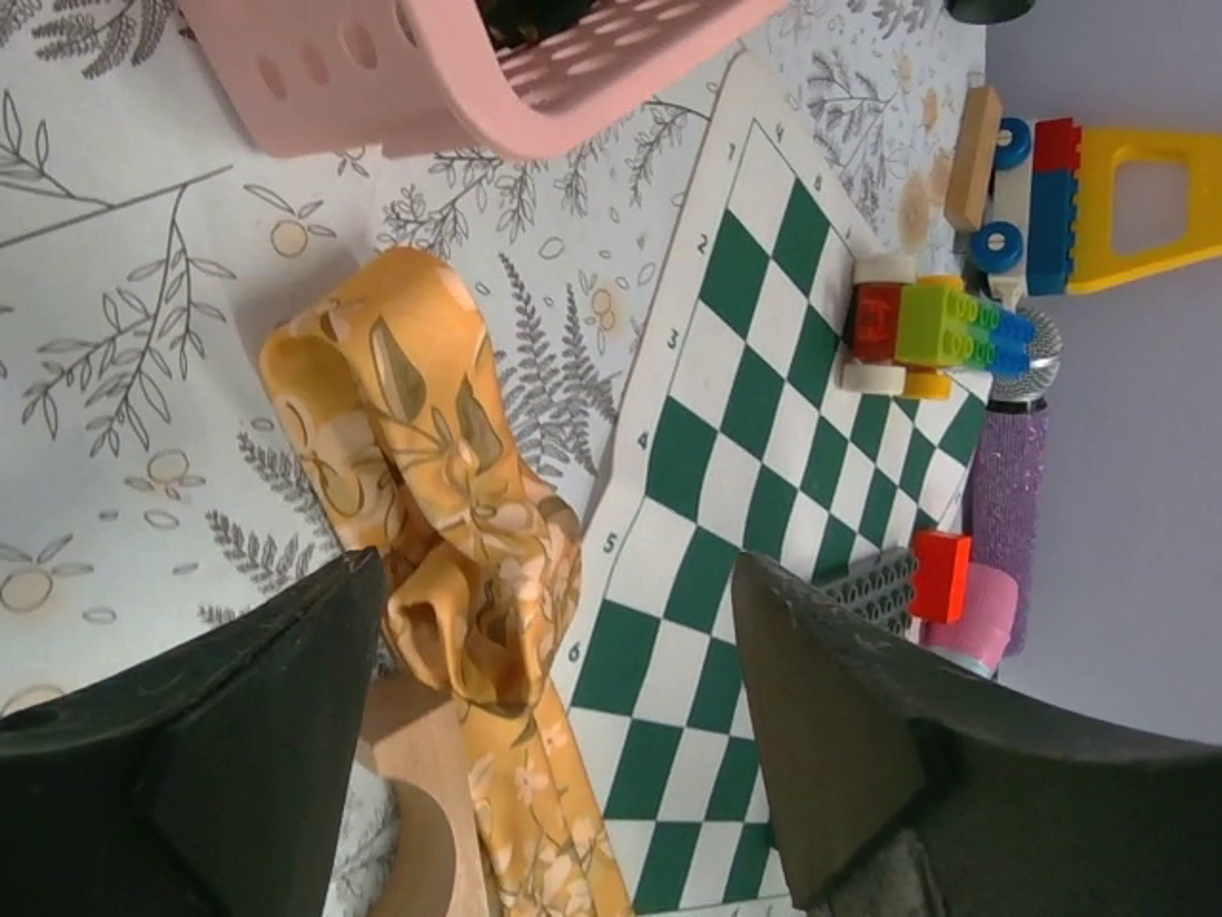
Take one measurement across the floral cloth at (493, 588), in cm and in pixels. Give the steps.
Physical size ≈ 5.3 cm
Edges: (386, 637), (577, 550)
Size in pixels = sqrt((577 - 386)^2 + (637 - 550)^2) = 210 px
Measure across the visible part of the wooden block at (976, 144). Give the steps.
Physical size ≈ 8.2 cm
Edges: (960, 229), (988, 87)
Size in pixels = sqrt((988 - 960)^2 + (229 - 87)^2) = 145 px
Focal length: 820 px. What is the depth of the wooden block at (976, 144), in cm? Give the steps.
Depth = focal length * physical size / size in pixels = 820 * 8.2 / 145 = 46.4 cm
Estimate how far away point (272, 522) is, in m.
0.187
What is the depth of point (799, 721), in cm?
10.8
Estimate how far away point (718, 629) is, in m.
0.335
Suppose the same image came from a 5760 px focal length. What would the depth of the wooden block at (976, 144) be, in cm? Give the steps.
Depth = focal length * physical size / size in pixels = 5760 * 8.2 / 145 = 325.7 cm
